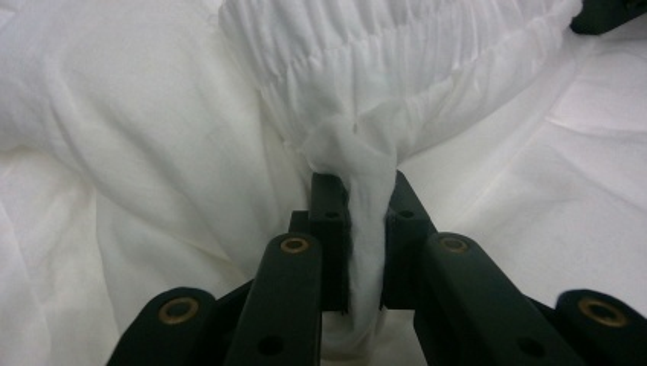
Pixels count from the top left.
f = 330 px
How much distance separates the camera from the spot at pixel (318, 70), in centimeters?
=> roughly 9.5 centimeters
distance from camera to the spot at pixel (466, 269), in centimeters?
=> roughly 6.2 centimeters
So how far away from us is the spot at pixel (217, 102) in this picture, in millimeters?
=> roughly 123 millimeters
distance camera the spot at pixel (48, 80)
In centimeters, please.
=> roughly 12.7 centimeters
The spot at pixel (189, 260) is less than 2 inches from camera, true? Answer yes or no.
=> no
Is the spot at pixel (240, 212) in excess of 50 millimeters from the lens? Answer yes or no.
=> yes
